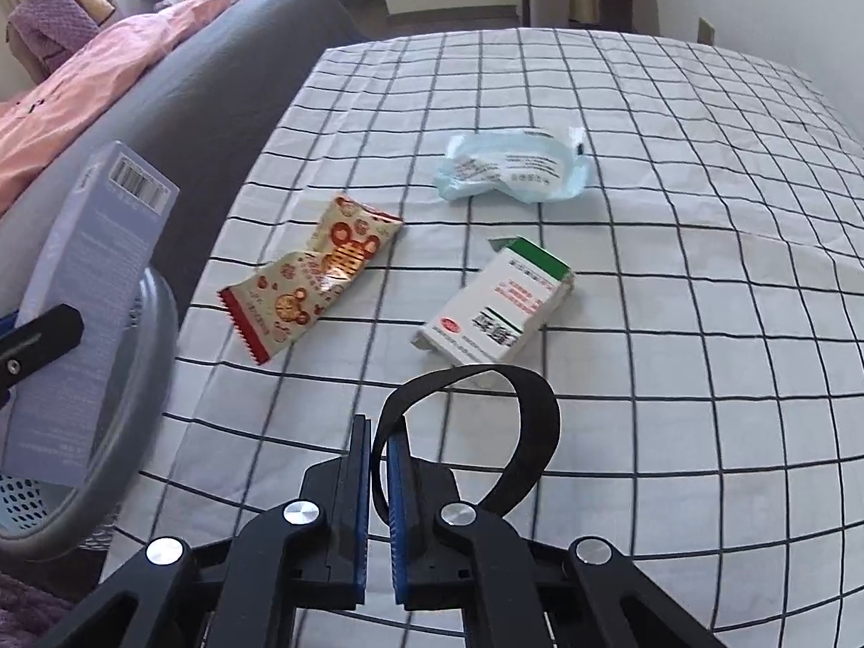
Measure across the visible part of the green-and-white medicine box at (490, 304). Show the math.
Real span ≈ 3.9 cm
Endpoints: (466, 285), (531, 335)
Span in pixels = sqrt((531 - 466)^2 + (335 - 285)^2) = 82 px
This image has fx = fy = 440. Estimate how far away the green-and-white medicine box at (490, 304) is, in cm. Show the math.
Depth = focal length * real span / span in pixels = 440 * 3.9 / 82 = 20.9 cm
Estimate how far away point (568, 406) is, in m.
0.194
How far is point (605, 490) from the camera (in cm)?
16.7
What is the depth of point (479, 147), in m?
0.263
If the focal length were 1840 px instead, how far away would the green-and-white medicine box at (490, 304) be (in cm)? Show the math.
Depth = focal length * real span / span in pixels = 1840 * 3.9 / 82 = 87.5 cm
